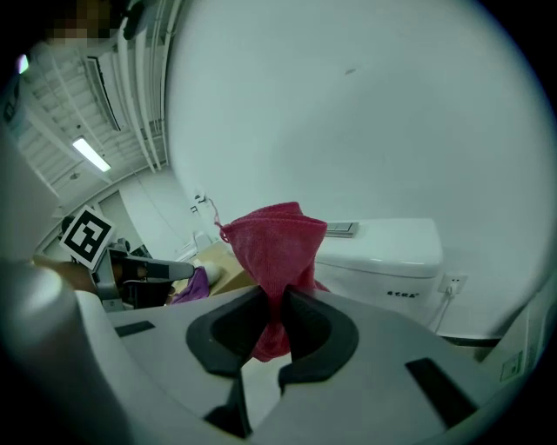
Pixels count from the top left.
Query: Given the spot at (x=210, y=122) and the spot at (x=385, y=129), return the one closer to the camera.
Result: the spot at (x=385, y=129)
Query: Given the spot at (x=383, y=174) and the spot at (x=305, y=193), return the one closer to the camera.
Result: the spot at (x=383, y=174)
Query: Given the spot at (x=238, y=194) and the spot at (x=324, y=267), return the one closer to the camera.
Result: the spot at (x=324, y=267)
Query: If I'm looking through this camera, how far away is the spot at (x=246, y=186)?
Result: ~703mm
